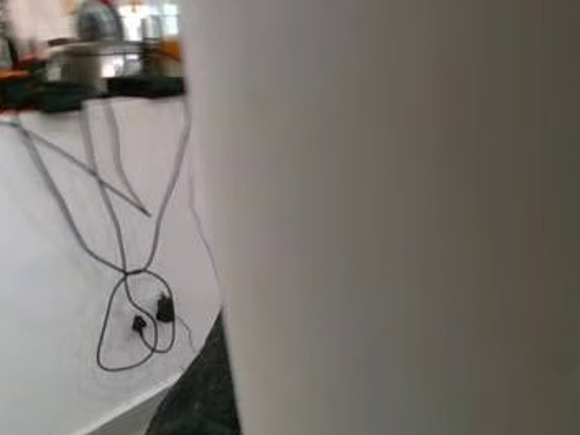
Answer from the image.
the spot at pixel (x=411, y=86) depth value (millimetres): 49
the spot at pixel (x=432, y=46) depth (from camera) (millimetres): 48
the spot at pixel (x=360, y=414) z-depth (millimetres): 60
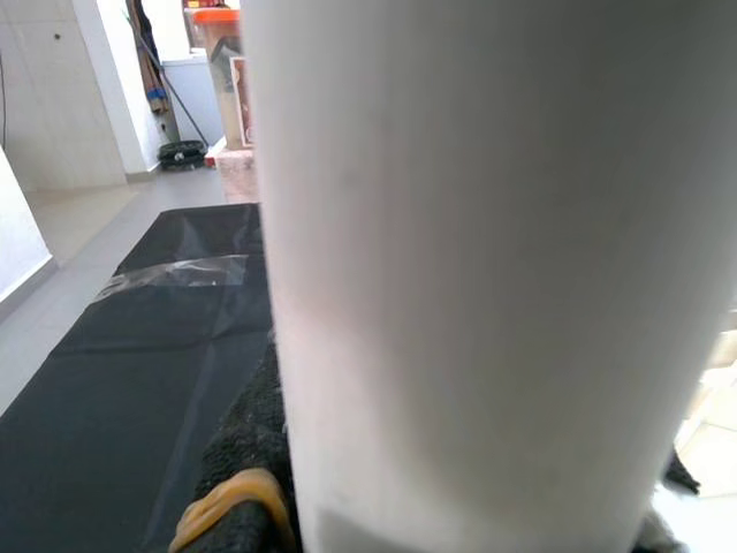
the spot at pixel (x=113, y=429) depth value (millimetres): 352
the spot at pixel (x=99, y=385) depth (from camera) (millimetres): 395
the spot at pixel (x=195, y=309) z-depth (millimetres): 490
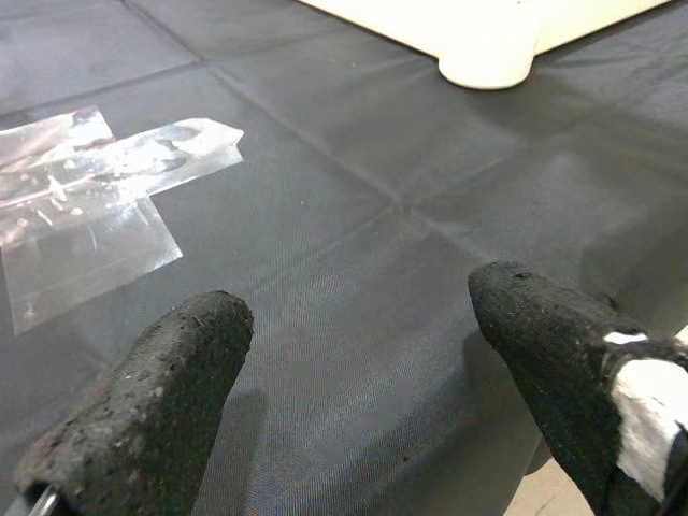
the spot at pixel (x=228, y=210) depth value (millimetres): 188
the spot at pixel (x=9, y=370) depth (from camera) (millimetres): 137
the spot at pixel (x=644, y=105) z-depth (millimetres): 240
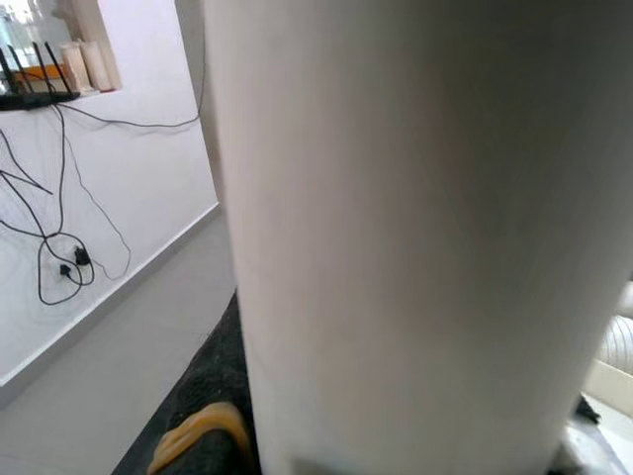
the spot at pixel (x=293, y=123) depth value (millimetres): 50
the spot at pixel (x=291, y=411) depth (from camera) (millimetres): 66
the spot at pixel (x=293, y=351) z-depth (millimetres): 62
